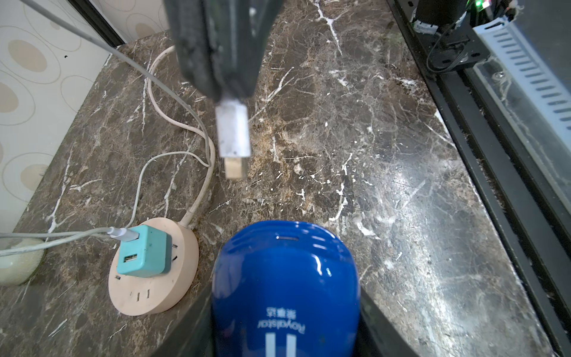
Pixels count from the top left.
point x=418, y=151 to point x=330, y=91 dist (cm):
15.2
point x=475, y=264 to point x=330, y=297 dist (cm):
21.0
point x=467, y=97 to point x=263, y=109 dist (cm):
28.0
